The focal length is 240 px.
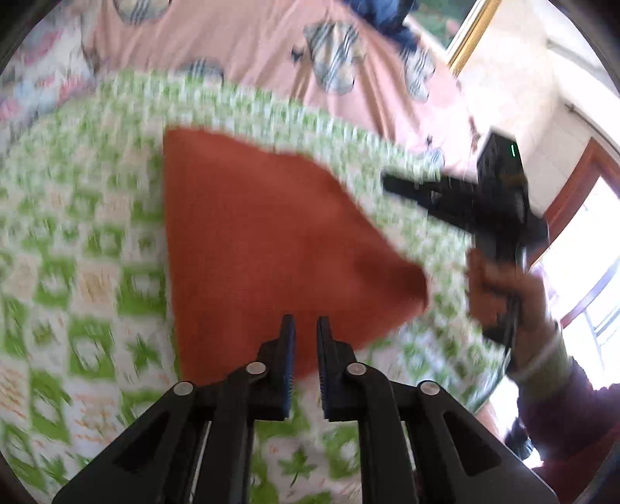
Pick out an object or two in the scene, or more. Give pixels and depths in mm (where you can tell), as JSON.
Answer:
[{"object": "blanket", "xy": [78, 232]}, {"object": "red cloth", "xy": [271, 240], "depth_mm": 201}]

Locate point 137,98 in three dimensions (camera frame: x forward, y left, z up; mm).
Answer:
(284, 309, 300)

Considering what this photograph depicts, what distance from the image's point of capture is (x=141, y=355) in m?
0.12

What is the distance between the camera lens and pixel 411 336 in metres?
0.25

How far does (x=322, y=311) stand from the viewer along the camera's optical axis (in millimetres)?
185

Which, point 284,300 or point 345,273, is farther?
point 345,273

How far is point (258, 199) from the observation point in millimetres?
218

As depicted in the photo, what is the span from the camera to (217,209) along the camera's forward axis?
0.624ft

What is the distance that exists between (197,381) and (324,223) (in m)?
0.18

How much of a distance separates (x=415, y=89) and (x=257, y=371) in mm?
826

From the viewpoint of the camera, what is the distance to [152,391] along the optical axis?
0.358 ft

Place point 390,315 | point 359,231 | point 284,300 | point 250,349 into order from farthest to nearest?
point 359,231 → point 390,315 → point 284,300 → point 250,349

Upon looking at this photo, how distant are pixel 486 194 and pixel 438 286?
219 millimetres

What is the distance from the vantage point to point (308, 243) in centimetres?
21.8

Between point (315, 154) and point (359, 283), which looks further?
point (315, 154)

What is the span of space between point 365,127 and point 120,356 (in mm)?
729

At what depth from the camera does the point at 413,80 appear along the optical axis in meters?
0.53

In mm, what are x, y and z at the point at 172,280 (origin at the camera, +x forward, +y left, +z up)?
(148, 92, -14)
